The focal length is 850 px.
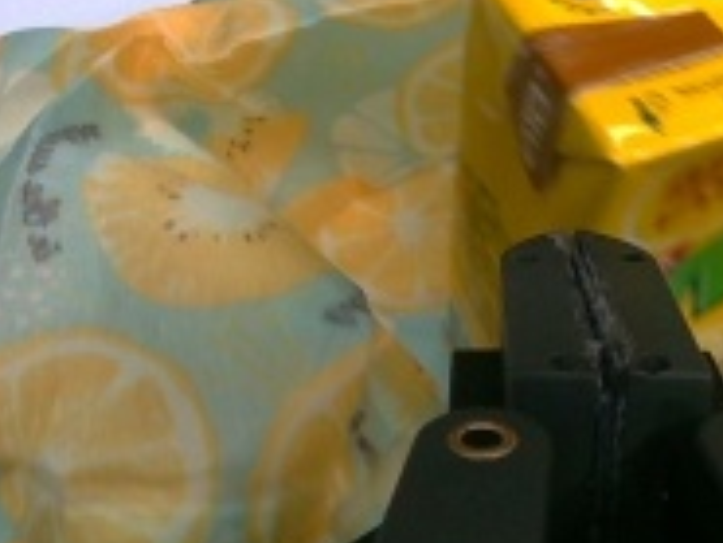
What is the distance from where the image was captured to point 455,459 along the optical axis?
6.8 centimetres

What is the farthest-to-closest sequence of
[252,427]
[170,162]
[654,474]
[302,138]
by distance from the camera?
1. [302,138]
2. [170,162]
3. [252,427]
4. [654,474]

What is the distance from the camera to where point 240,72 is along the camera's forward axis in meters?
0.180

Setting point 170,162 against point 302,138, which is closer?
point 170,162

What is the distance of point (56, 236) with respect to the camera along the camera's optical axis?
5.82 inches

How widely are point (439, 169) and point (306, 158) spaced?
3.6 cm

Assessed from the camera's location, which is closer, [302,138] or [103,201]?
[103,201]

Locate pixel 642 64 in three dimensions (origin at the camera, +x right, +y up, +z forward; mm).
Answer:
(38, 28, 109)

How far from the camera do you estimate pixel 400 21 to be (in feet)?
0.572

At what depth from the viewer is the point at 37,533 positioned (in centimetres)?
13.5

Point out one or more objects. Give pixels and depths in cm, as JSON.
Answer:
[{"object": "bag", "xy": [95, 267], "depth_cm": 14.7}, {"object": "carton", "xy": [705, 91], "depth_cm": 10.7}]

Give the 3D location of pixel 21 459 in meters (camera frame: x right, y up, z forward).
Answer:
(-0.049, -0.028, 0.135)

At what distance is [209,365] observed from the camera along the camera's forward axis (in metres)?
0.141

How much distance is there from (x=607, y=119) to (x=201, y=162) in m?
0.094

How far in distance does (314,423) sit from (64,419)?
0.122ft

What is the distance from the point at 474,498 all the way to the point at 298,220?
0.512 feet

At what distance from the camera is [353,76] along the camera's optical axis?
18.9cm

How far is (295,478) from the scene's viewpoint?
5.41 inches
